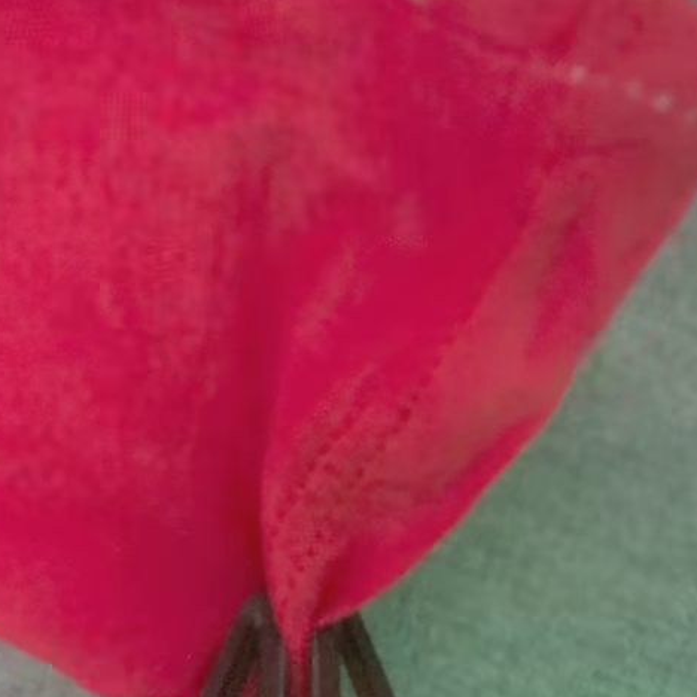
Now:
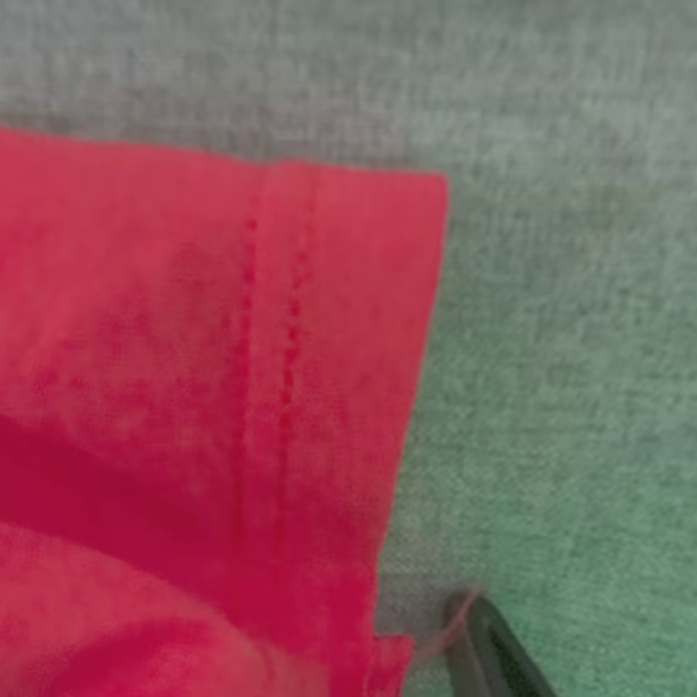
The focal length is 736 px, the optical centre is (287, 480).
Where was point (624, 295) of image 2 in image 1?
out of view
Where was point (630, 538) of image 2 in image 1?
out of view
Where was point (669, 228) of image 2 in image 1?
out of view
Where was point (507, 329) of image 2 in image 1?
out of view
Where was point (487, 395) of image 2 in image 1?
out of view
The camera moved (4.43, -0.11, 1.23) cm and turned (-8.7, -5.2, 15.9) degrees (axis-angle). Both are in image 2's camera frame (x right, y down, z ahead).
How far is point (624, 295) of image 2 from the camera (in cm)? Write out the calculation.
In image 1: out of view, so can't triangulate
Depth by eye ≈ 7.9 cm
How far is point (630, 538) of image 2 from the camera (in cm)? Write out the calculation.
In image 1: out of view, so can't triangulate
Depth by eye ≈ 8.5 cm
